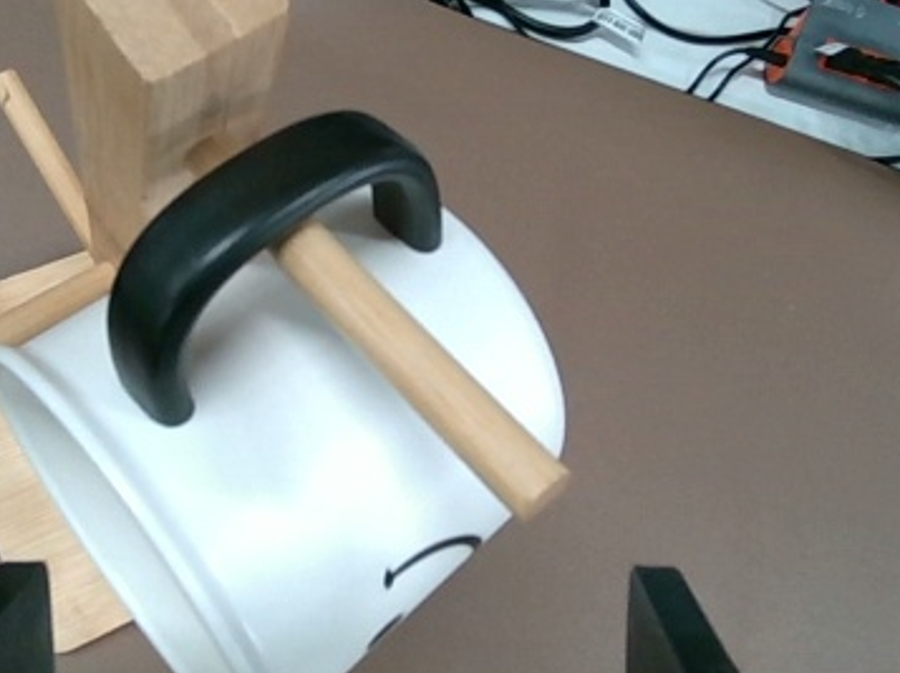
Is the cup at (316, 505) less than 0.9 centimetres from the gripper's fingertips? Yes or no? no
